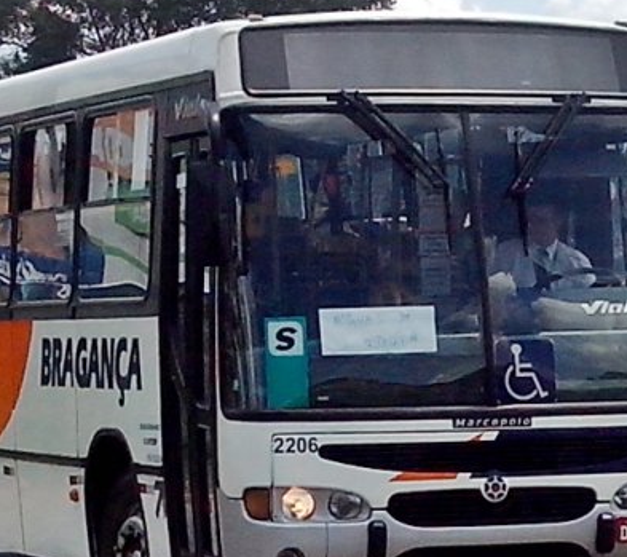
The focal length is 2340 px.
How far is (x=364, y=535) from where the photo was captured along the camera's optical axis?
10933 mm

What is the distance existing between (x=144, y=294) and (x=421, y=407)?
175 cm

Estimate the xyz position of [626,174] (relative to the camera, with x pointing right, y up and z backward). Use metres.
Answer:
(1.55, 0.51, -11.64)

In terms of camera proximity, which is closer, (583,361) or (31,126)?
(583,361)

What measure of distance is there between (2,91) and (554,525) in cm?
496

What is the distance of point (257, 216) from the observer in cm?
1104

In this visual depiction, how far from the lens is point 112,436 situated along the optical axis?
40.9ft

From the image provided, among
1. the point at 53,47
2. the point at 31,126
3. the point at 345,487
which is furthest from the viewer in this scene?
the point at 53,47

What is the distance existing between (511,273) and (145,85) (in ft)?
7.64

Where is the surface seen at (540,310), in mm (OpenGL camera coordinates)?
(1085, -153, -11243)

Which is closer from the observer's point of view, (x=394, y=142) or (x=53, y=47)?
(x=394, y=142)

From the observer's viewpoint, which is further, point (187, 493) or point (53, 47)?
point (53, 47)

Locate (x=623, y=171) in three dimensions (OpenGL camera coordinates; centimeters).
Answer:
(153, 53, -1164)

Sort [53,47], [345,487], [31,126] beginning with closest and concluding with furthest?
[345,487]
[31,126]
[53,47]

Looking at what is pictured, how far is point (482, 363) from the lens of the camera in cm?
1113

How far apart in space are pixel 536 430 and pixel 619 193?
1.29m

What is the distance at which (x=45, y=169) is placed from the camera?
13.5 meters

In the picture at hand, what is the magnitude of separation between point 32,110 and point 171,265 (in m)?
2.47

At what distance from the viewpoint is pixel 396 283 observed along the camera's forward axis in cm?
1109

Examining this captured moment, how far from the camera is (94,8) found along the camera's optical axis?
210 feet

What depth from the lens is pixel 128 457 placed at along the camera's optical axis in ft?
40.2

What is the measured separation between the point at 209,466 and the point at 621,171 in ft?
8.25
